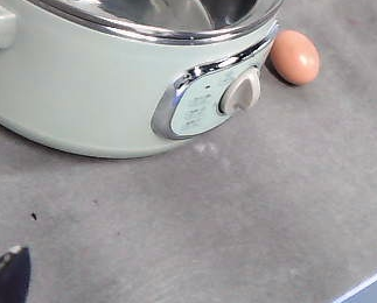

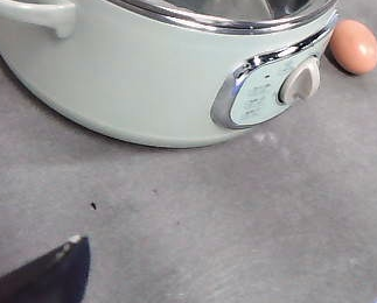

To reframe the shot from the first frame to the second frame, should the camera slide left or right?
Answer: Left
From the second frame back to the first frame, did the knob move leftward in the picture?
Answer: Yes
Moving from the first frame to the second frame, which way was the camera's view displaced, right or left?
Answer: Left
